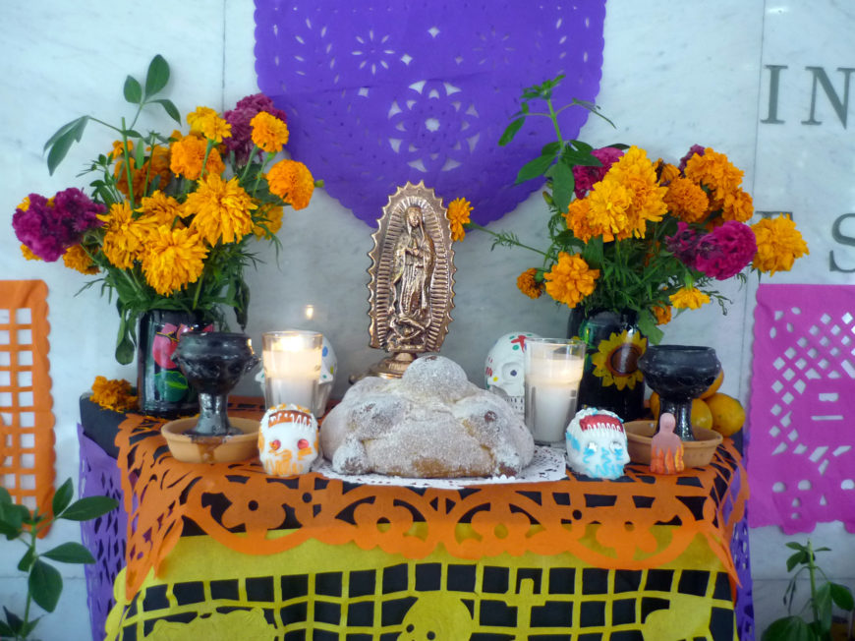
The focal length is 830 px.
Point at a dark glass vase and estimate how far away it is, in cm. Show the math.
Position in the image: (610, 361)
Endpoints: (599, 310), (623, 420)
Apparent size = √((623 - 599)² + (420 - 310)²) = 113 px
True size ≈ 12.2 cm
Depth = focal length × true size / apparent size = 830 × 12.2 / 113 = 89.6 cm
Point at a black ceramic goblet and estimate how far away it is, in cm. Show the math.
Position in the image: (214, 375)
Endpoints: (213, 436), (214, 331)
Apparent size = √((214 - 213)² + (436 - 331)²) = 105 px
True size ≈ 9.5 cm
Depth = focal length × true size / apparent size = 830 × 9.5 / 105 = 75.1 cm
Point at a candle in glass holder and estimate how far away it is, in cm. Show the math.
Position in the image: (552, 386)
Endpoints: (546, 444), (556, 338)
Apparent size = √((556 - 546)² + (444 - 338)²) = 106 px
True size ≈ 10.8 cm
Depth = focal length × true size / apparent size = 830 × 10.8 / 106 = 84.6 cm
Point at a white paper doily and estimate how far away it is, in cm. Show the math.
Position in the image: (532, 473)
Endpoints: (313, 471), (565, 469)
Apparent size = √((565 - 313)² + (471 - 469)²) = 252 px
True size ≈ 23.1 cm
Depth = focal length × true size / apparent size = 830 × 23.1 / 252 = 76.1 cm
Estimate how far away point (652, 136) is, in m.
1.074
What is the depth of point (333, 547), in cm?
69.7
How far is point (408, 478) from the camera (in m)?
0.741
